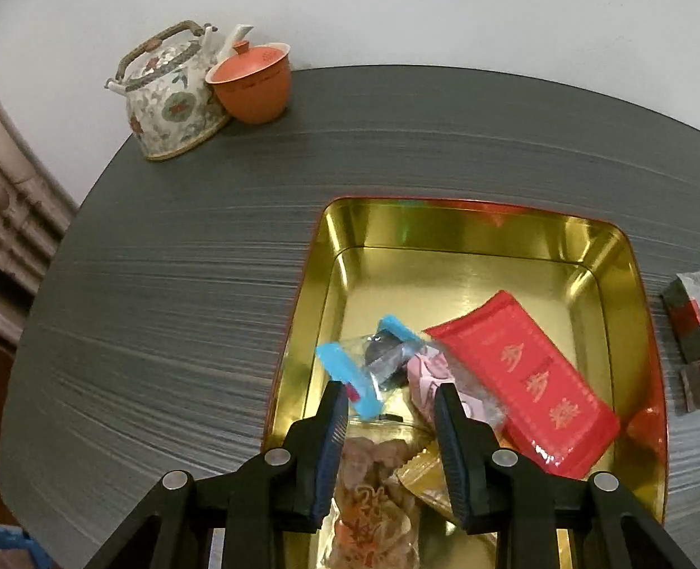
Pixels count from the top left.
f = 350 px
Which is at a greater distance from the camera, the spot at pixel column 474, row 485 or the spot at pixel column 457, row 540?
the spot at pixel column 457, row 540

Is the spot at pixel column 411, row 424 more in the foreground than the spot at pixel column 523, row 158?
yes

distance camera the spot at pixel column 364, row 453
14.3 cm

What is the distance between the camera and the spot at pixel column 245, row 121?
32.4 cm

